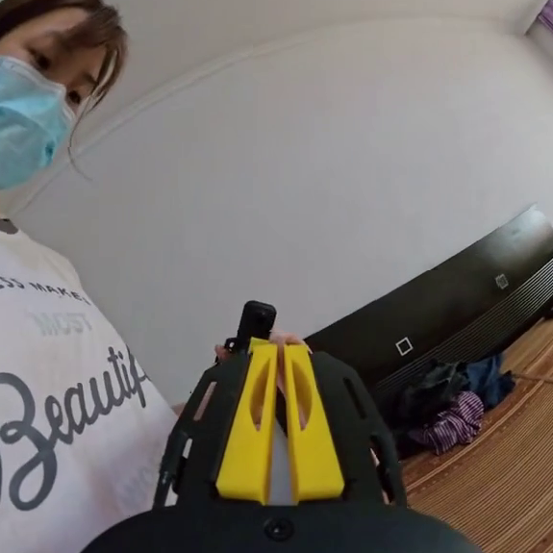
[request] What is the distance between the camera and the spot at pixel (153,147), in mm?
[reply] approximately 1331 millimeters
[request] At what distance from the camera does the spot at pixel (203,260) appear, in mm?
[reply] approximately 1210 millimeters
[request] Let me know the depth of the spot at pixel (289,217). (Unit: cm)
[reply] approximately 120.7 centimeters
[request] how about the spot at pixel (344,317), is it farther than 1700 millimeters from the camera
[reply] nope
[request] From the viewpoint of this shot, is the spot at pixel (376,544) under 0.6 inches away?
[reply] nope
